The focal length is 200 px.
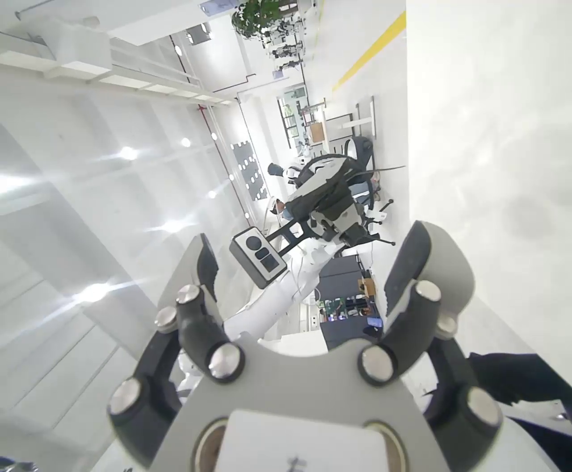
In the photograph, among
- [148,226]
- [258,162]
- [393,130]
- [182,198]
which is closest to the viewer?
[393,130]

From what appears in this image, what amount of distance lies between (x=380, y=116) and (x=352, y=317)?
4000 millimetres

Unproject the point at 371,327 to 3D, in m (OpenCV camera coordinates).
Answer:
(1.433, 2.261, 4.181)

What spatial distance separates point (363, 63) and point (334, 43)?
146.0 cm

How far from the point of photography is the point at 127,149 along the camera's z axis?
4238mm

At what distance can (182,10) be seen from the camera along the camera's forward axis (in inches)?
149.73

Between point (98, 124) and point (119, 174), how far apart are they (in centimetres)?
97.5

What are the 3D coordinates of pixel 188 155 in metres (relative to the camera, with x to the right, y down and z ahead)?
(-3.296, -1.870, 5.705)

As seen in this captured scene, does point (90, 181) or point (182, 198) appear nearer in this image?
point (90, 181)

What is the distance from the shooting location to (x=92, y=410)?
10.292 ft

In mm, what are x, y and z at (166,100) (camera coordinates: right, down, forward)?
(-3687, -3243, 5377)

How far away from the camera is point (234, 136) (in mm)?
7018

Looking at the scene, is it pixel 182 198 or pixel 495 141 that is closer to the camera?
pixel 495 141

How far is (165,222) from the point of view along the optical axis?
4.70m

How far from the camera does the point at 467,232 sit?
31.7 centimetres

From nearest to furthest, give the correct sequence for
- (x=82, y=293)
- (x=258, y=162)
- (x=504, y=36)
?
1. (x=504, y=36)
2. (x=82, y=293)
3. (x=258, y=162)

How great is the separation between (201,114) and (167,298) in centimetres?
802.2

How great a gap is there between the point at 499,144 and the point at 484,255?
15.7 cm

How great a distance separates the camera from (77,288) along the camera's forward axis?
3.24 meters

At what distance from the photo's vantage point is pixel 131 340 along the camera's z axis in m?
3.80

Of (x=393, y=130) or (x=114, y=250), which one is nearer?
(x=393, y=130)

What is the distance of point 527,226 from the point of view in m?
0.23

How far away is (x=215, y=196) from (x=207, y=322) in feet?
22.84
